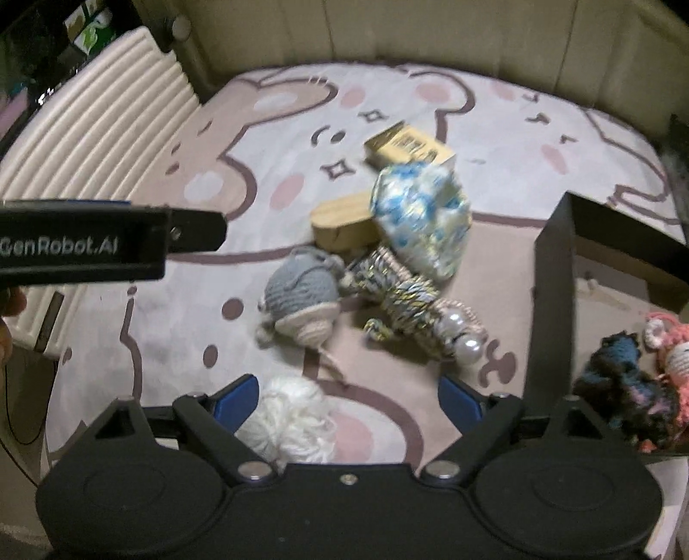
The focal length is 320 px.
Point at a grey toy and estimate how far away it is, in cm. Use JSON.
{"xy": [302, 297], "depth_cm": 20.6}
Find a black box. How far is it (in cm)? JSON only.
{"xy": [551, 293], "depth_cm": 19.5}
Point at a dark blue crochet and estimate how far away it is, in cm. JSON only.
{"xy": [620, 379], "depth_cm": 14.2}
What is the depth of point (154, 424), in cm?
7.4
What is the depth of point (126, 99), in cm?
30.5
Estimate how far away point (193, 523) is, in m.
0.04
